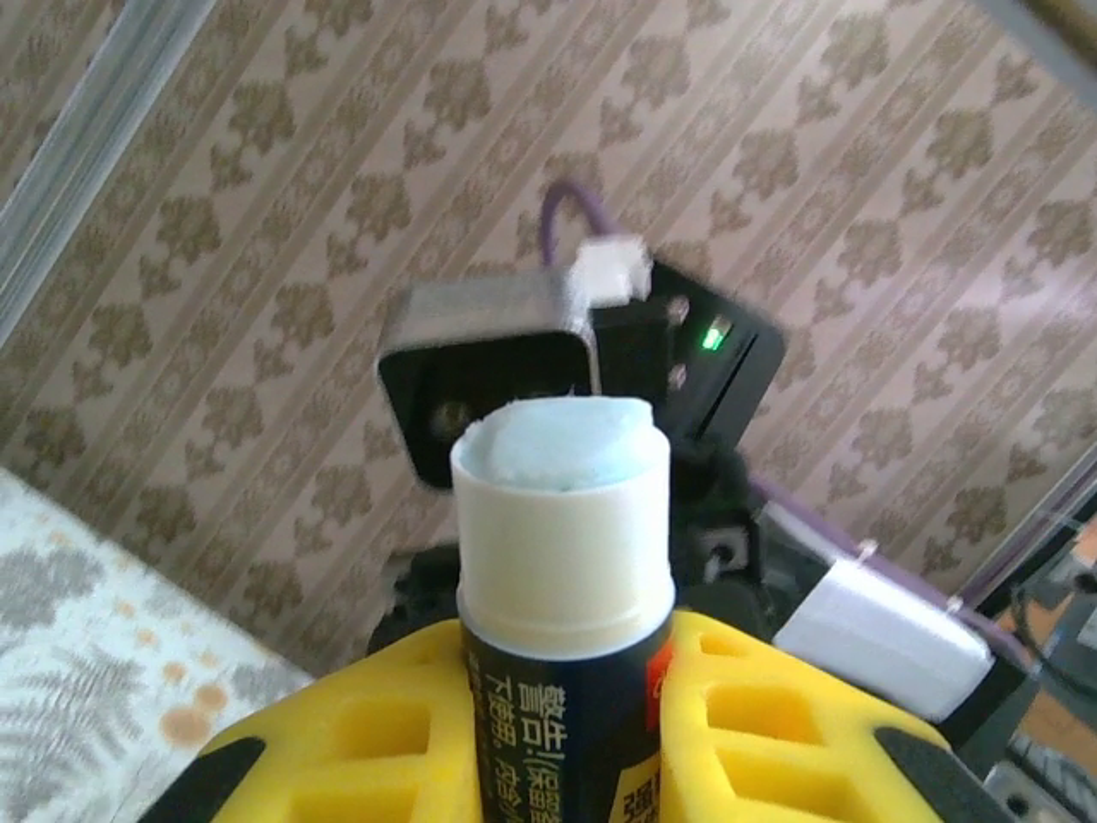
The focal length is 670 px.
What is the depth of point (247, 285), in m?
0.69
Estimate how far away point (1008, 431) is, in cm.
72.0
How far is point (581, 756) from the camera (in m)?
0.07
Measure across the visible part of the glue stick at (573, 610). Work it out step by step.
Actual size: about 2.3 cm
Opposite edges: (460, 613), (671, 608)
Apparent size = sqrt((671 - 460)^2 + (613 - 608)^2) = 211 px
